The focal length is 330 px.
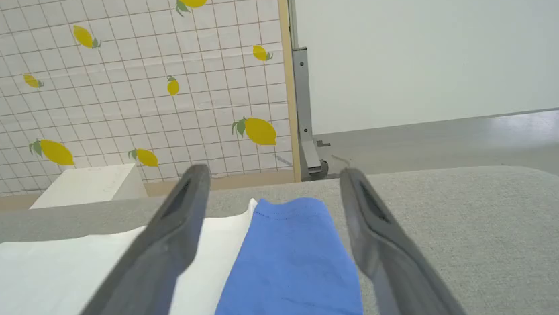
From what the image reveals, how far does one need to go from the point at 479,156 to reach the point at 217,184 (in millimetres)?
813

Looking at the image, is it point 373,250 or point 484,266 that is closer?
point 373,250

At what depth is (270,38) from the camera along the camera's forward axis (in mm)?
771

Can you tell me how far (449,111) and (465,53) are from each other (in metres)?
0.188

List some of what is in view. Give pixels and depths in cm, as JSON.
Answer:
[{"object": "lemon-print wall", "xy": [102, 78], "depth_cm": 80.9}]

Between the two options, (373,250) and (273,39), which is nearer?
(373,250)

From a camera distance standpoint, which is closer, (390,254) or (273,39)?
(390,254)

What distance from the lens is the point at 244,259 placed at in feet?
0.921

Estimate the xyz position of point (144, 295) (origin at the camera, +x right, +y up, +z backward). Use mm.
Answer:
(-27, -27, -65)

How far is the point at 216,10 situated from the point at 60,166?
2.174 feet

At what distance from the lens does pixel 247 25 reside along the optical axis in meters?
0.754

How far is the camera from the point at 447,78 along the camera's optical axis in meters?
1.017

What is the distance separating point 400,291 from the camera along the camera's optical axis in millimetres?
66

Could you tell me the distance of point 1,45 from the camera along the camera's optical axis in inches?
29.60

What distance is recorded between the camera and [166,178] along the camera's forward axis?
0.972 metres

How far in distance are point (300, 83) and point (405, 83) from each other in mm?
333

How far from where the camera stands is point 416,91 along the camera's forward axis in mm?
1037

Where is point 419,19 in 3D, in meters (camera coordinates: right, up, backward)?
(0.395, 0.389, -0.924)
